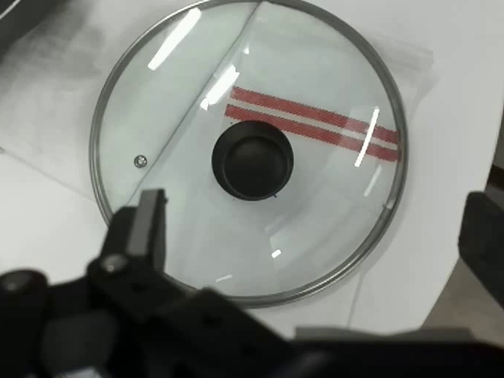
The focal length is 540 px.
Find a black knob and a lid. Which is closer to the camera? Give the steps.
Black knob: pixel (253, 153), depth: about 37.1 cm
Lid: pixel (229, 97), depth: about 42.5 cm
Depths: 37.1 < 42.5
Answer: black knob
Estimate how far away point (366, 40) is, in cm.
42.2
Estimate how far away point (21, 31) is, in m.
0.37
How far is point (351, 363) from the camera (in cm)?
8.7
